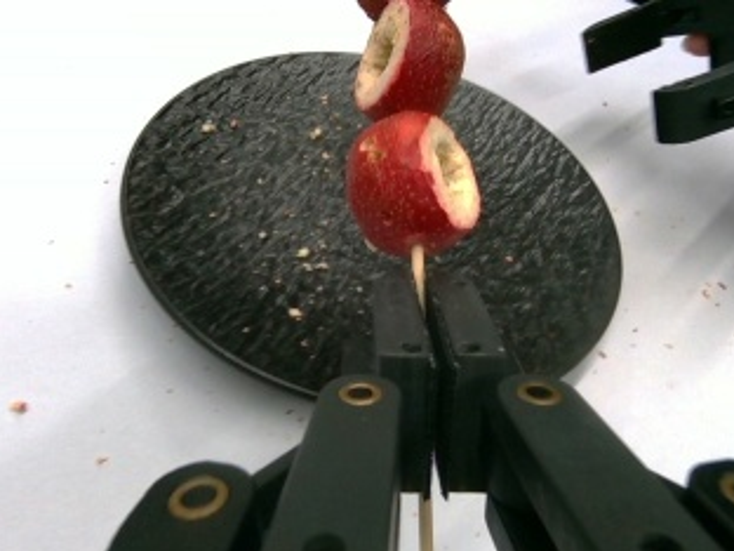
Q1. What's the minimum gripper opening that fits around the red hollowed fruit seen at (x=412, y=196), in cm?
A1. 2.3

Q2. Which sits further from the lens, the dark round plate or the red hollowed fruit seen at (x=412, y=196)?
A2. dark round plate

